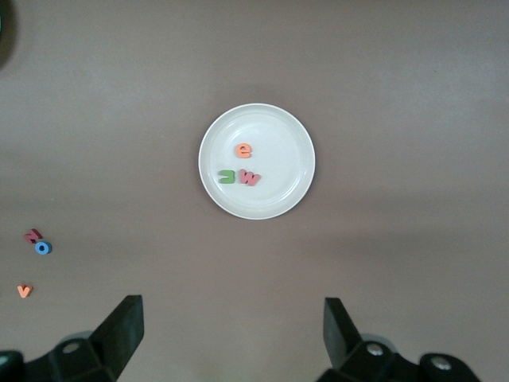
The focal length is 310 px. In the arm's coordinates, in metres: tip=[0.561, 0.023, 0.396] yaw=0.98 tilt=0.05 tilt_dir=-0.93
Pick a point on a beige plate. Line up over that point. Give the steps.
Beige plate: at (278, 135)
Going straight down, the gripper lands at: (252, 188)
Gap right in the image ≈ 0.047 m
Gap up in the image ≈ 0.094 m
Image right, in the arm's axes = (cos(yaw), sin(yaw)) = (cos(0.98), sin(0.98)) = (0.557, 0.830)
Image up, in the arm's axes = (-sin(yaw), cos(yaw)) = (-0.830, 0.557)
Move = gap right × image right + gap up × image up = 0.047 × (0.557, 0.830) + 0.094 × (-0.830, 0.557) = (-0.052, 0.091) m
New position = tip + move = (0.561, 0.023) + (-0.052, 0.091) = (0.509, 0.114) m
Distance to move = √((-0.052)² + 0.091²) = 0.105 m
Lined up already (within 0.02 m)? 0.105 ≥ 0.02, so no
